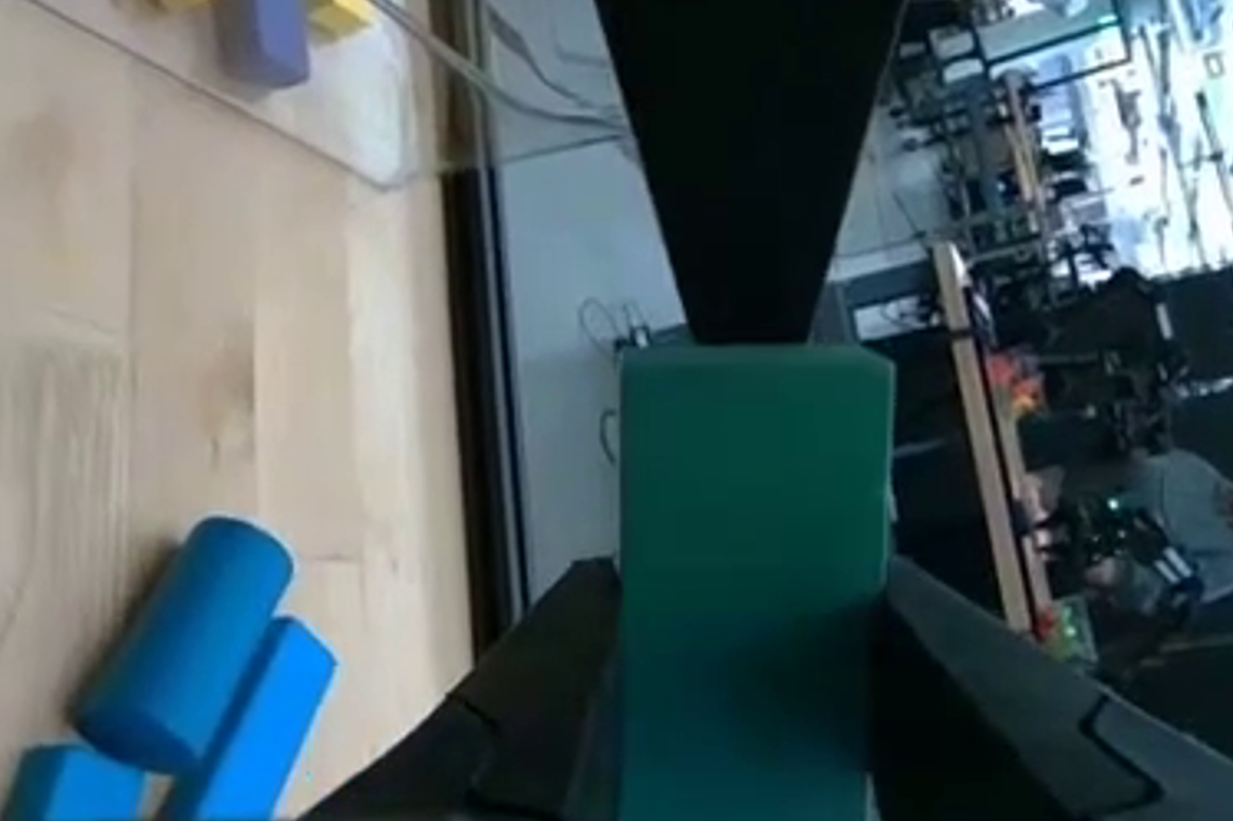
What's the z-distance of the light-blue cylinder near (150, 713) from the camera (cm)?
24.9 cm
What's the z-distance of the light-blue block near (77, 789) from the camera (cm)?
24.1 cm
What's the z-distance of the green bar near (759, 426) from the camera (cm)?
9.5 cm
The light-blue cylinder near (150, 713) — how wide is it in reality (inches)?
1.1 in
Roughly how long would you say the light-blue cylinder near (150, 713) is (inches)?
2.6 in
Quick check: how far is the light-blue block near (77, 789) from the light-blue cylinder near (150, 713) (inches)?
0.8 in
